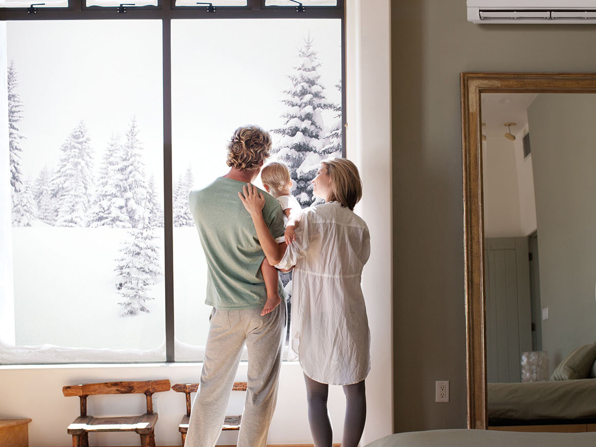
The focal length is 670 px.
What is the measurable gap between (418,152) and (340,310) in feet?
3.29

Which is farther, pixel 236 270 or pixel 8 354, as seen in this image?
pixel 8 354

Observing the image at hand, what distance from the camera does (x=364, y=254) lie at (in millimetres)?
2941

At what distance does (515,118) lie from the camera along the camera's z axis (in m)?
3.33

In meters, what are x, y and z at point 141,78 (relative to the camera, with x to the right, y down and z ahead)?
(-0.89, -0.81, 3.90)

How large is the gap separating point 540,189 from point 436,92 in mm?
706

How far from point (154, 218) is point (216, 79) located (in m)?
0.86

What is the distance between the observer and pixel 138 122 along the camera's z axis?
3898 millimetres

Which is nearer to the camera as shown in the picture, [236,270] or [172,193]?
[236,270]

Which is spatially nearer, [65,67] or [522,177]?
[522,177]

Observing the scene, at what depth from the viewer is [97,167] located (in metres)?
3.89

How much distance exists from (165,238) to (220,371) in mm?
994

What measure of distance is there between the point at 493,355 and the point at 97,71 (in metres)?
2.66

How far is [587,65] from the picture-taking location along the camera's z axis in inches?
134

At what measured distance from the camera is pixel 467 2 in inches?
134

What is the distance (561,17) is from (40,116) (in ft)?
9.35

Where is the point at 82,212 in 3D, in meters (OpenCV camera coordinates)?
(-1.22, -0.06, 3.88)

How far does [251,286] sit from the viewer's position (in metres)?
3.14

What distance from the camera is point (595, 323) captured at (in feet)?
10.5

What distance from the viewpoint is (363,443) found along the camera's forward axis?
336 centimetres

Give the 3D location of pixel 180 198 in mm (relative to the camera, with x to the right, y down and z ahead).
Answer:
(-664, -141, 3874)
